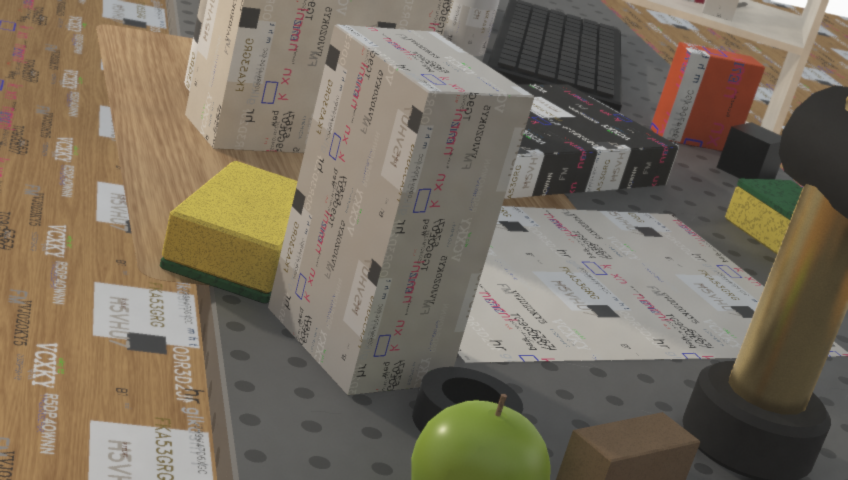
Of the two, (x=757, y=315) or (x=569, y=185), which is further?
(x=569, y=185)

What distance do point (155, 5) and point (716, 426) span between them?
3078 mm

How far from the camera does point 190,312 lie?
2.159 m

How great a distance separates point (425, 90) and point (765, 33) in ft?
5.207

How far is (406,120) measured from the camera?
0.655 meters

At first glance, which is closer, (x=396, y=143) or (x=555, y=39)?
(x=396, y=143)

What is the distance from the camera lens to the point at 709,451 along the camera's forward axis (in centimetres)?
73.5

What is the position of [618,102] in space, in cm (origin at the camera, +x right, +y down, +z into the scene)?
(17.9, -12.7, 128.3)

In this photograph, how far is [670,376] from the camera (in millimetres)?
819

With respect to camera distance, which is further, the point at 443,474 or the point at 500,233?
the point at 500,233

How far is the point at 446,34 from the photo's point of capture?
1292 mm

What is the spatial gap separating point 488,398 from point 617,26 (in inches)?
39.31

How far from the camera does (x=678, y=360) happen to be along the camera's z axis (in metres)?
0.842

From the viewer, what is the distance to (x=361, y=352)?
2.278ft

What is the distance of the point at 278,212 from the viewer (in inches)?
31.49

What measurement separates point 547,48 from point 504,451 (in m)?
0.845

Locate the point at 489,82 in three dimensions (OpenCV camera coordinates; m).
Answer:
(0.032, -0.077, 0.678)

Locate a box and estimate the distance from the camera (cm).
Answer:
[706, 95], 124.3 cm
